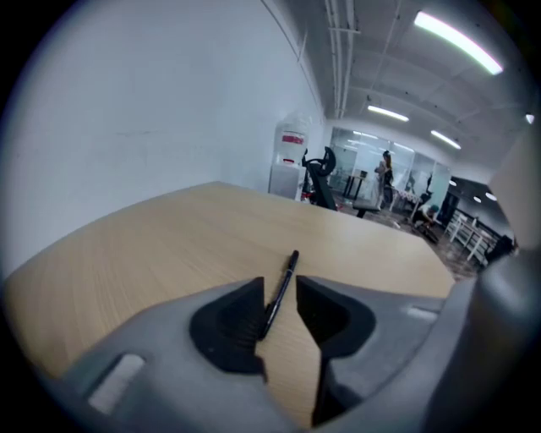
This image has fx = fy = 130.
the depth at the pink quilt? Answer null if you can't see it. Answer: null
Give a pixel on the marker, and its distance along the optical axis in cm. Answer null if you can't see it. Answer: (x=287, y=271), 18 centimeters
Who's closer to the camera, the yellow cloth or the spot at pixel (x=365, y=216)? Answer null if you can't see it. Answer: null
